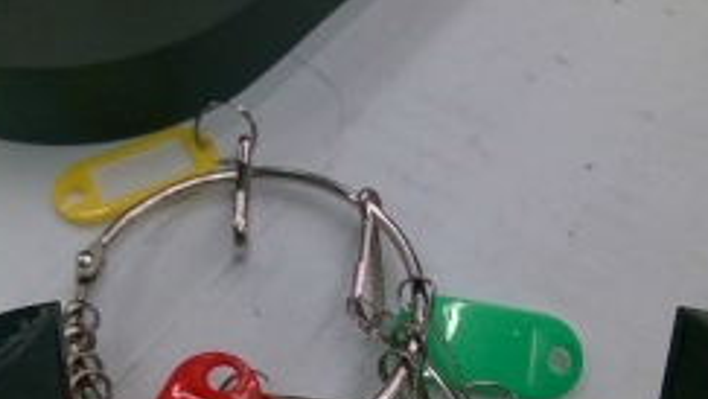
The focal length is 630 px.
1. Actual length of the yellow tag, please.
4.9 cm
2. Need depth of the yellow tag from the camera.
17.7 cm
